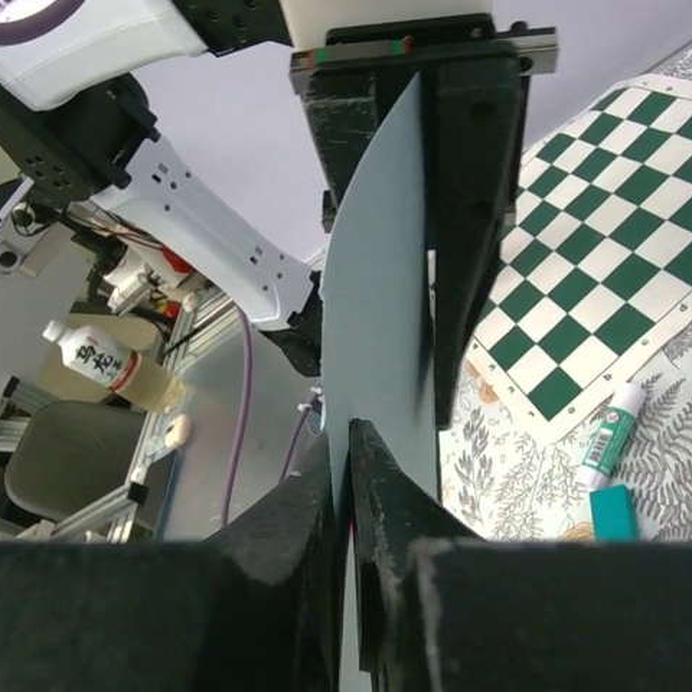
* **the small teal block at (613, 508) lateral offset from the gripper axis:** right: 17 cm
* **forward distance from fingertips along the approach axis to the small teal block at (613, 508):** 10 cm
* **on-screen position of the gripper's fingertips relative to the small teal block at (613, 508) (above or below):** above
